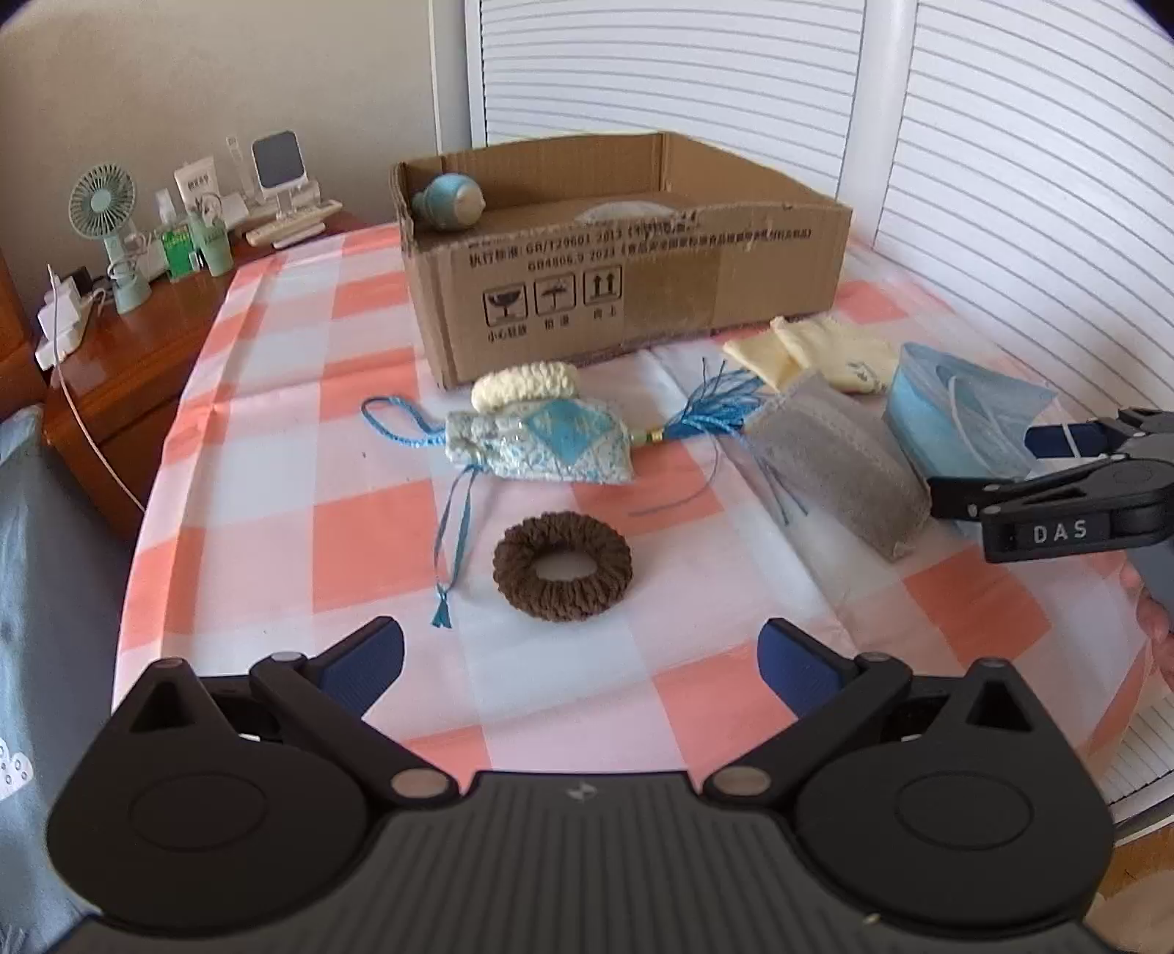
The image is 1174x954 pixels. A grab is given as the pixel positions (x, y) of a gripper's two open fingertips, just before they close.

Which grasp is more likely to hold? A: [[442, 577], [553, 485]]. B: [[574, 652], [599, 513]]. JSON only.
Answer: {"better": "B", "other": "slips"}

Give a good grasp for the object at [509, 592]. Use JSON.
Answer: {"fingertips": [[465, 579], [660, 566]]}

